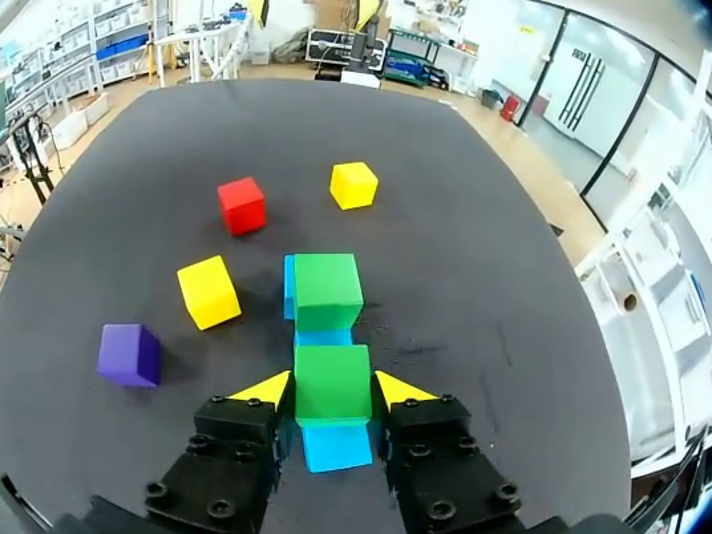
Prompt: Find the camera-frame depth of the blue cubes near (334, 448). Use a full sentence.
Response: In this image, the depth of the blue cubes near (334, 448) is roughly 0.111 m.

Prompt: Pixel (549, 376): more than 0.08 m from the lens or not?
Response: yes

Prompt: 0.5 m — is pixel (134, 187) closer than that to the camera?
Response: yes

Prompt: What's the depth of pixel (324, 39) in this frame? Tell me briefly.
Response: The camera sees pixel (324, 39) at a depth of 2.651 m.

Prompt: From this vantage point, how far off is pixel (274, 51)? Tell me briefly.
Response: The distance between the lens and pixel (274, 51) is 2.908 m.

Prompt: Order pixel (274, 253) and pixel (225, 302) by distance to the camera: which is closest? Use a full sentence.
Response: Of pixel (274, 253) and pixel (225, 302), the one in front from the camera's view is pixel (225, 302).

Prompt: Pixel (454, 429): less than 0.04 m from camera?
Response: no

